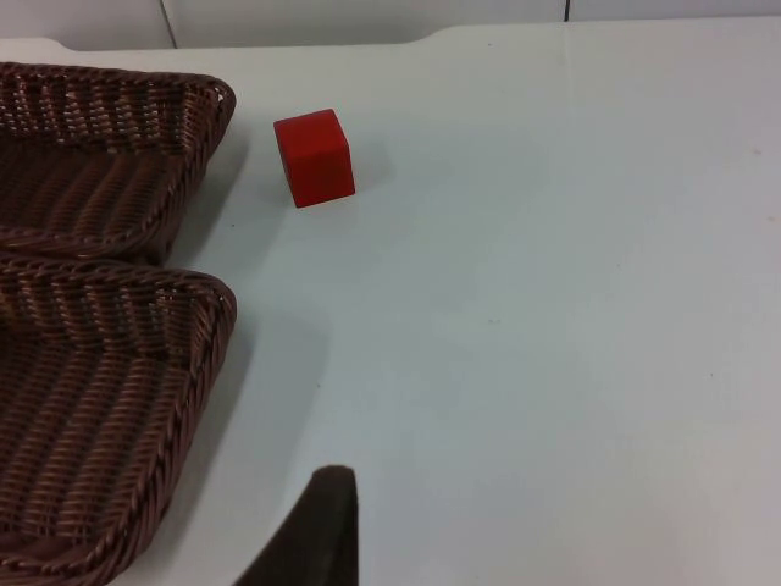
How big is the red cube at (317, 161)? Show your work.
Real size ≈ 6.7 cm
Endpoints: (306, 115), (327, 200)
Apparent size = sqrt((327 - 306)^2 + (200 - 115)^2) = 88 px
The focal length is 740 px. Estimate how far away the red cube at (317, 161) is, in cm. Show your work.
Depth = focal length * real size / apparent size = 740 * 6.7 / 88 = 56.3 cm
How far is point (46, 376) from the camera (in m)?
0.479
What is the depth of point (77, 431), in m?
0.449
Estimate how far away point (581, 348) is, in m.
0.474
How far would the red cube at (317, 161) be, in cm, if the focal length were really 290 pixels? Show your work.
Depth = focal length * real size / apparent size = 290 * 6.7 / 88 = 22.1 cm
